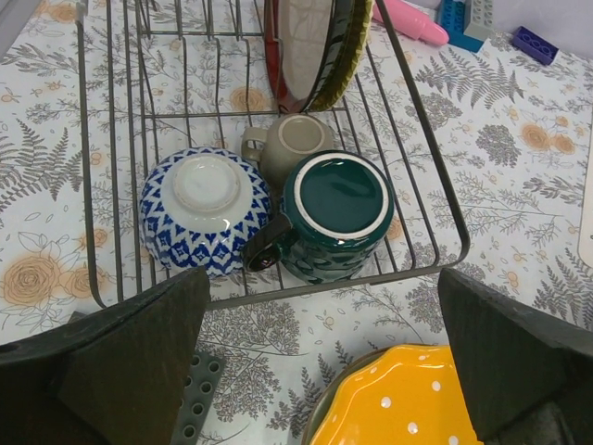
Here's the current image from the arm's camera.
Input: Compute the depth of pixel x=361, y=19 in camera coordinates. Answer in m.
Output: 0.304 m
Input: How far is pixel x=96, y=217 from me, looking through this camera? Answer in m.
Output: 0.367 m
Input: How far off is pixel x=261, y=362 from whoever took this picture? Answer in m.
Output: 0.336 m
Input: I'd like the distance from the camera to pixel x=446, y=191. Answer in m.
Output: 0.432 m
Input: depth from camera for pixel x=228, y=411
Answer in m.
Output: 0.318 m
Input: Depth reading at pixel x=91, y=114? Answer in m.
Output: 0.409 m
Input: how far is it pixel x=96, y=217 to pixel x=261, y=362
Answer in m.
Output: 0.195 m
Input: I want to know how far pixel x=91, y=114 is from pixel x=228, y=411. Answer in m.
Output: 0.310 m
